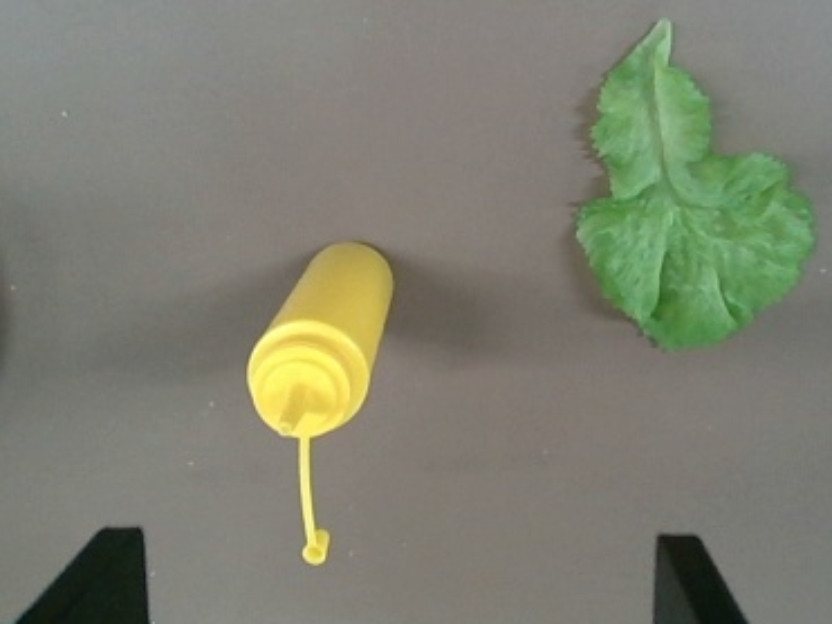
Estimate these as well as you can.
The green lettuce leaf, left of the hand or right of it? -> right
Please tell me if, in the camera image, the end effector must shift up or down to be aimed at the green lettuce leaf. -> up
